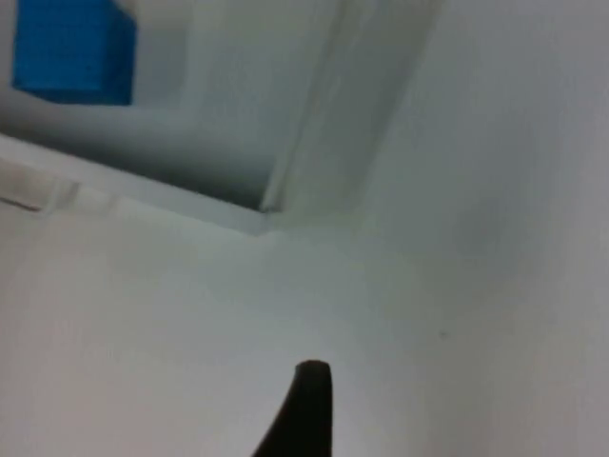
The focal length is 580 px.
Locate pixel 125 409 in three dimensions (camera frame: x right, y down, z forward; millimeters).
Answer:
(-109, 101, 358)

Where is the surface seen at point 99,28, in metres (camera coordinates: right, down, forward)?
(-0.112, -0.119, 0.320)

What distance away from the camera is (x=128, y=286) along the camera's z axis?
1.192 feet

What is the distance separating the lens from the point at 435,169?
0.362 meters

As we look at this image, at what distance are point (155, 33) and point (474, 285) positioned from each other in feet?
0.840

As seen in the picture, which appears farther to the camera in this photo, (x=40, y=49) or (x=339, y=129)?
(x=339, y=129)

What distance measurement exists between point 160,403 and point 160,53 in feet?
0.721

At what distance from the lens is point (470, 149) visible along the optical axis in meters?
0.363

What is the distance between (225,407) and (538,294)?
202 millimetres

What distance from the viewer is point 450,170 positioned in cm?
36.2

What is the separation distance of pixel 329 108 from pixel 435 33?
3.19 inches

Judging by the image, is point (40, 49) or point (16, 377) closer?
point (40, 49)

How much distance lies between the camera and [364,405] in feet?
1.161

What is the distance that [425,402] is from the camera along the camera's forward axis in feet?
1.158

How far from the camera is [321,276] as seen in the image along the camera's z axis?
360 mm

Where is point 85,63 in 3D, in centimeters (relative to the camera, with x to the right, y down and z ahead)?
(-11.9, -9.9, 31.9)

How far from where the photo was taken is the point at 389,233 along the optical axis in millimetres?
361

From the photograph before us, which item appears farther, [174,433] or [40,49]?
[174,433]

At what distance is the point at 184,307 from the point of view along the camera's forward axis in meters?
0.361

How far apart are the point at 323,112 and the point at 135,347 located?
0.615 ft

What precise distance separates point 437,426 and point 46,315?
249 mm
